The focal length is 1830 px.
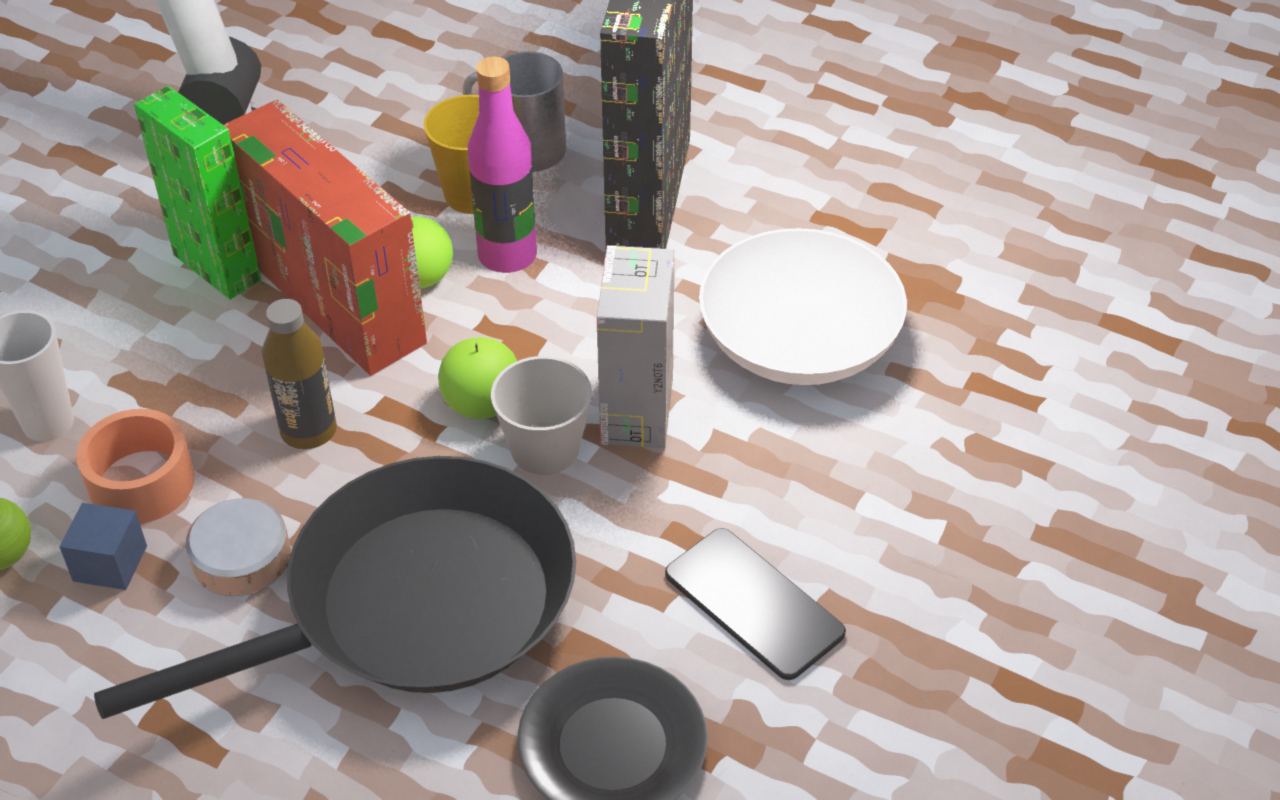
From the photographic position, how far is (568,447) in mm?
1619

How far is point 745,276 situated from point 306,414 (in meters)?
0.45

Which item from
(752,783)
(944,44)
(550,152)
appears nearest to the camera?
(752,783)

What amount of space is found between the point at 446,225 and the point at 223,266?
0.770ft

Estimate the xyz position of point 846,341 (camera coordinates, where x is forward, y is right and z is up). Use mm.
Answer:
(1748, 197, 56)

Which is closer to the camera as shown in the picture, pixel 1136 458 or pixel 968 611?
pixel 968 611

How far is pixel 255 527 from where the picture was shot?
1560 mm

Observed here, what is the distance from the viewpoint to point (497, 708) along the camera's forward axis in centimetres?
147.8

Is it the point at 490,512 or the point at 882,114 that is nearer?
the point at 490,512

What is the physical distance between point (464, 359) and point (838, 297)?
0.38 m

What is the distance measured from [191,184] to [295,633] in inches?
18.65

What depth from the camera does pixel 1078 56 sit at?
205.4 centimetres

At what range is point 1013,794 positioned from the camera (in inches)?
56.02

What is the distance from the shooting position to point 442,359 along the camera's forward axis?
1.67 m

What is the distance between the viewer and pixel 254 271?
180.0 centimetres

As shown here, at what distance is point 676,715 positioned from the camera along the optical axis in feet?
4.79

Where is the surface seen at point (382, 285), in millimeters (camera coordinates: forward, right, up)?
(1662, -234, 104)
